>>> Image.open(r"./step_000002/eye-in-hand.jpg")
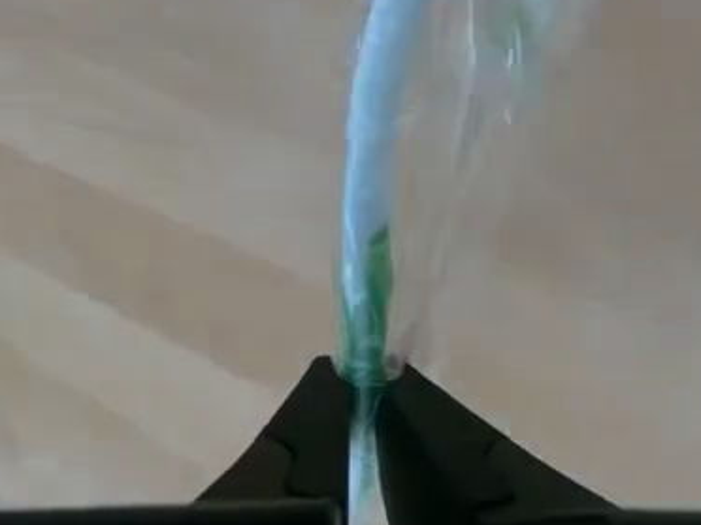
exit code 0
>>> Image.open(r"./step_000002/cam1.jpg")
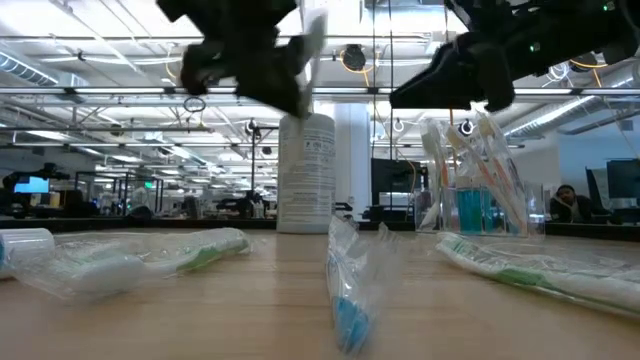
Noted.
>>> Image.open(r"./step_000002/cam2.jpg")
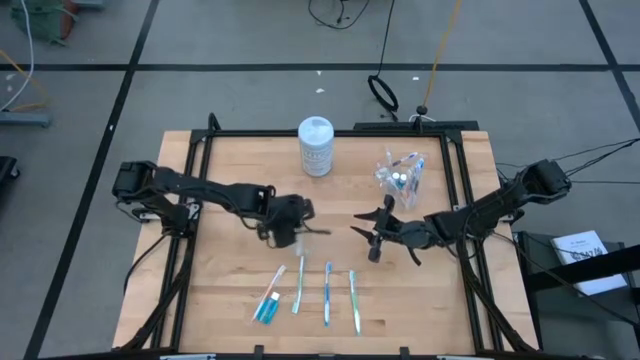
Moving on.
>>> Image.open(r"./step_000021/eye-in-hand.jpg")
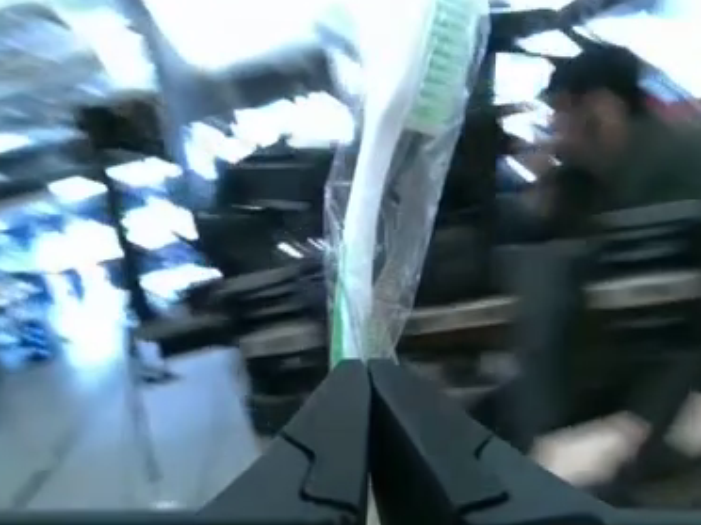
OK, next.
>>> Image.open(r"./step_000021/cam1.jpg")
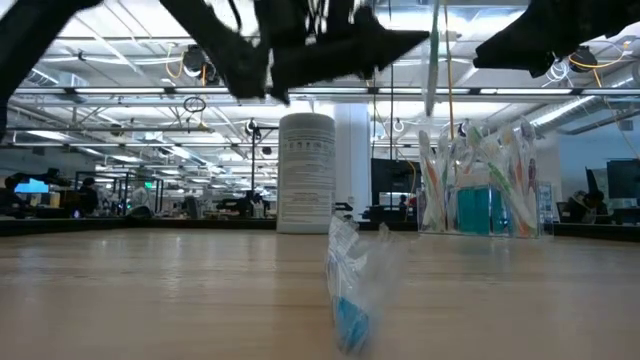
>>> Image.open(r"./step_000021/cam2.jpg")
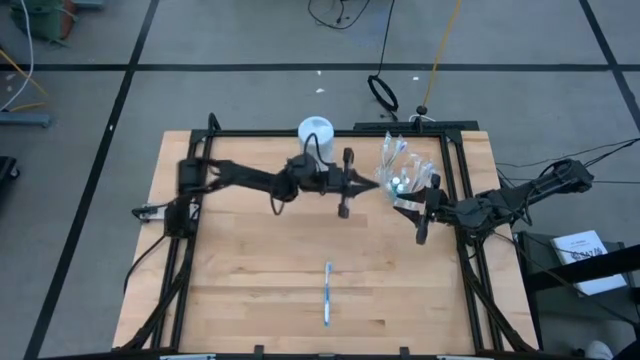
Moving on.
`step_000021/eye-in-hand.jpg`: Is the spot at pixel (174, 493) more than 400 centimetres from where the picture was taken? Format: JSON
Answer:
{"result": false}
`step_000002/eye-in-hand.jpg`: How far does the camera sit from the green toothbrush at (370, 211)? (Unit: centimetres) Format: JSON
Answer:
{"result_cm": 18.8}
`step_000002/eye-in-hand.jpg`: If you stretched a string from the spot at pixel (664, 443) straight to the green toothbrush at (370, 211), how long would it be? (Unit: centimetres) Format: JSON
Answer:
{"result_cm": 10.3}
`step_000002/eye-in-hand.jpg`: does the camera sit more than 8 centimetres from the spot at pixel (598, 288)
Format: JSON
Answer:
{"result": true}
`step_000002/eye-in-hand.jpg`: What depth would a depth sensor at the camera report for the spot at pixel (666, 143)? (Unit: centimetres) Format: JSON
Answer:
{"result_cm": 15.4}
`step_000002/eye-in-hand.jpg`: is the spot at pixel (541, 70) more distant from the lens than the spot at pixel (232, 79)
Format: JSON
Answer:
{"result": false}
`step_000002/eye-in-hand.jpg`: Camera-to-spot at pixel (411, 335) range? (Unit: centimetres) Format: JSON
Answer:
{"result_cm": 19.2}
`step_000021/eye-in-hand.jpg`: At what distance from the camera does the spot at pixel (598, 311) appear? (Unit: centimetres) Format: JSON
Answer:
{"result_cm": 22.2}
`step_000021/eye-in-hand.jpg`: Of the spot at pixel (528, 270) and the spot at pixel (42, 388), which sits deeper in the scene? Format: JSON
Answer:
{"result": "spot at pixel (42, 388)"}
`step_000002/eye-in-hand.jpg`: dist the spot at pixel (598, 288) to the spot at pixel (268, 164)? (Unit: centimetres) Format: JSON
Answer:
{"result_cm": 10.5}
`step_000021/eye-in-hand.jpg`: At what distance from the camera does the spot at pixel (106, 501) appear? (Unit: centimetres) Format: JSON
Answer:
{"result_cm": 260.6}
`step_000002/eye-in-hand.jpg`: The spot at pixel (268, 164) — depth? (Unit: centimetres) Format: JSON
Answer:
{"result_cm": 19.9}
